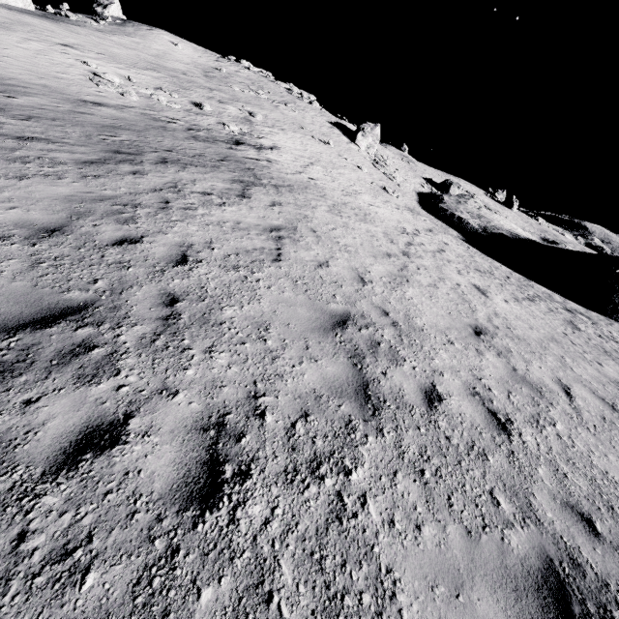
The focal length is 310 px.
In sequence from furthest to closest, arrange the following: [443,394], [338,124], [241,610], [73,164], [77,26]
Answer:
[338,124] > [77,26] > [73,164] > [443,394] > [241,610]

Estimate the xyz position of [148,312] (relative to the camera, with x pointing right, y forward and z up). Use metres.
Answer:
(-2.20, 4.23, -0.05)

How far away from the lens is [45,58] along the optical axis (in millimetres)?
17141

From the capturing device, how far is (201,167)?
437 inches

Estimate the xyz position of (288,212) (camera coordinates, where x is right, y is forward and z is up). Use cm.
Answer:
(-69, 1027, 322)

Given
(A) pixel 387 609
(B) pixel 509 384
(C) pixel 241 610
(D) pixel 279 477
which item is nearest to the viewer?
(C) pixel 241 610

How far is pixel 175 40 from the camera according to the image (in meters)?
38.7

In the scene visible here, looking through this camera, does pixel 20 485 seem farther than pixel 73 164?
No

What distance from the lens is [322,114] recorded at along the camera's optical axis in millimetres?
40531

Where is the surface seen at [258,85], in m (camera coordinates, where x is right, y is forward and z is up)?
(-6.35, 38.69, 27.99)

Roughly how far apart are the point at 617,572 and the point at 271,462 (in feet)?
11.7

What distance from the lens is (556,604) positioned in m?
2.60

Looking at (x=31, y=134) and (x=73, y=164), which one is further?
(x=31, y=134)

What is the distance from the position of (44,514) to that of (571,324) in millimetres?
18199

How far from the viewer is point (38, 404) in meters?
2.79

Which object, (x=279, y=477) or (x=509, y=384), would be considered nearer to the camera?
(x=279, y=477)

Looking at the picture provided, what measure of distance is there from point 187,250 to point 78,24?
41.3m

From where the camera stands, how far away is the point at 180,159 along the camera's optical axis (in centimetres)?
1114

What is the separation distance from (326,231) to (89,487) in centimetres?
884

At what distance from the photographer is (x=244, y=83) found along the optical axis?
122 feet

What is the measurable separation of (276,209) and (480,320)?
6.95m

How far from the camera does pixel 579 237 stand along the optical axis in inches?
3063

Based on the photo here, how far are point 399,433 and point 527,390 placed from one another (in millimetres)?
3678
